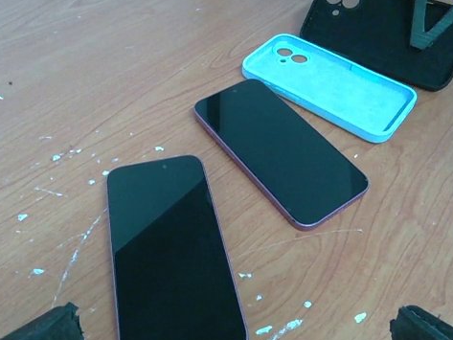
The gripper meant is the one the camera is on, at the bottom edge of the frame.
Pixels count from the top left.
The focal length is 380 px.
Distance, please: fingertips to the black phone at (179, 311). No need to be exact.
Answer: Approximately 129 millimeters
What left-right and up-down translation of the end effector aligns it with the phone case at (360, 101), leaving depth alone? No need to be exact.
Answer: Right 112 millimeters, up 7 millimeters
How far forward is the phone case at (360, 101), measured from the fingertips along where the gripper points? No need to be exact.
Answer: Approximately 268 millimeters
